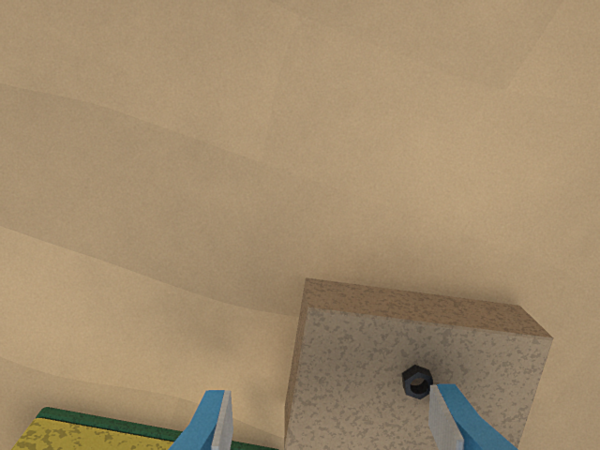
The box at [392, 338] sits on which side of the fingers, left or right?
right
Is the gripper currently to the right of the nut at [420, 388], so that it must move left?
no
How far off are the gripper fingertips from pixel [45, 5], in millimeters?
164 mm
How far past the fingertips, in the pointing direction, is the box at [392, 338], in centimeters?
0.8 cm
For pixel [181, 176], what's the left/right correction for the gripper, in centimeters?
left by 5.3 cm
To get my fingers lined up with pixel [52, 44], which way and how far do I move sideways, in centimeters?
left by 9.3 cm
